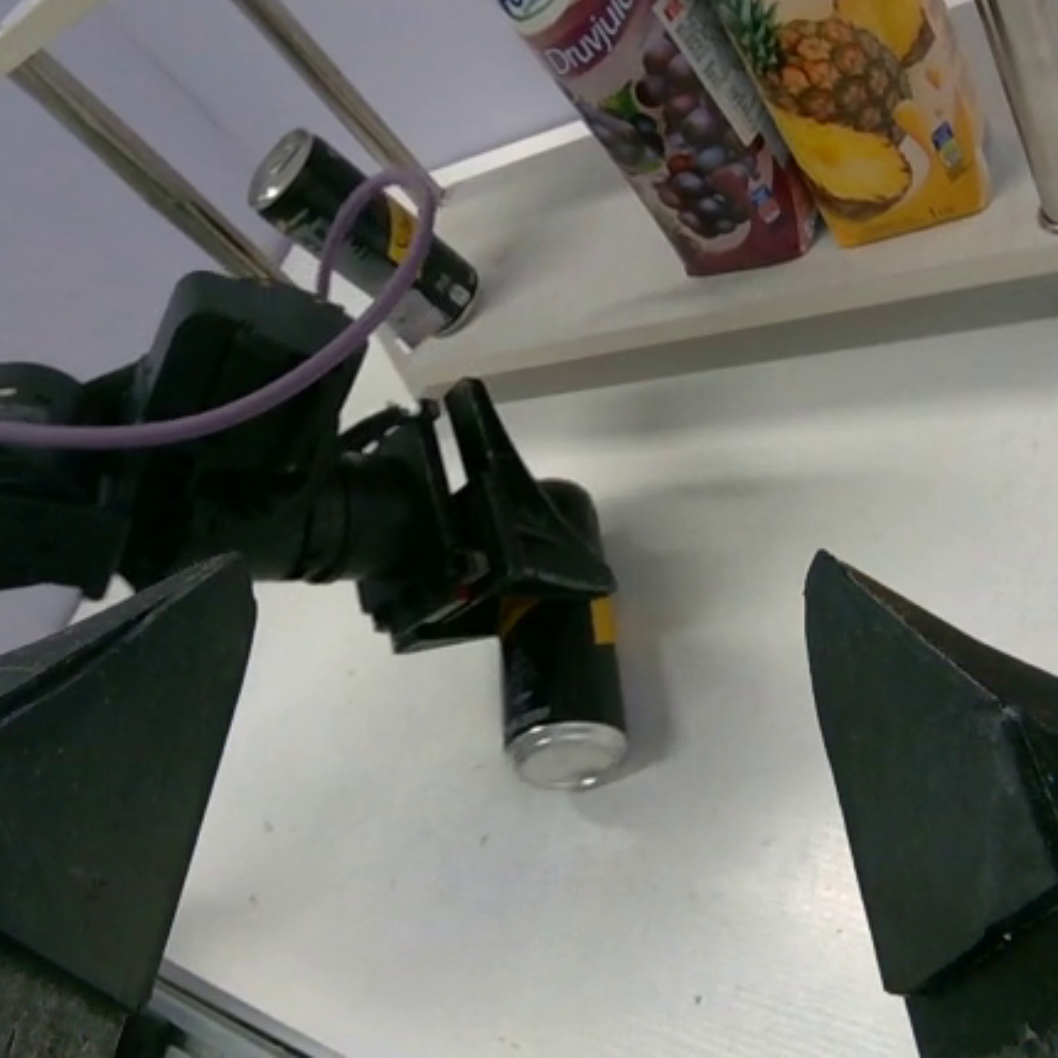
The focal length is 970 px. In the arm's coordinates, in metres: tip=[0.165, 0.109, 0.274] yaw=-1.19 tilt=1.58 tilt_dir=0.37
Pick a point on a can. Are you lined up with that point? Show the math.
Can: at (559, 670)
Spot straight below the gripper: (1008, 960)
Error right in the picture ≈ -0.142 m
Error up in the picture ≈ 0.126 m
Picture right, in the arm's axes = (cos(yaw), sin(yaw)) = (cos(-1.19), sin(-1.19)) = (0.372, -0.928)
Picture up, in the arm's axes = (-sin(yaw), cos(yaw)) = (0.928, 0.372)
Move = error right × picture right + error up × picture up = -0.142 × (0.372, -0.928) + 0.126 × (0.928, 0.372) = (0.064, 0.179) m
Target = tip + move = (0.165, 0.109) + (0.064, 0.179) = (0.229, 0.288) m
Distance to move = √(0.064² + 0.179²) = 0.190 m
Lined up (within 0.02 m)? 0.190 ≥ 0.02, so no
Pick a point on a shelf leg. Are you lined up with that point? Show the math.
Shelf leg: at (1007, 25)
Spot straight below the gripper: (1008, 960)
Error right in the picture ≈ 0.116 m
Error up in the picture ≈ 0.253 m
Picture right, in the arm's axes = (cos(yaw), sin(yaw)) = (cos(-1.19), sin(-1.19)) = (0.372, -0.928)
Picture up, in the arm's axes = (-sin(yaw), cos(yaw)) = (0.928, 0.372)
Move = error right × picture right + error up × picture up = 0.116 × (0.372, -0.928) + 0.253 × (0.928, 0.372) = (0.278, -0.014) m
Target = tip + move = (0.165, 0.109) + (0.278, -0.014) = (0.443, 0.095) m
Distance to move = √(0.278² + (-0.014)²) = 0.278 m
Lined up (within 0.02 m)? 0.278 ≥ 0.02, so no
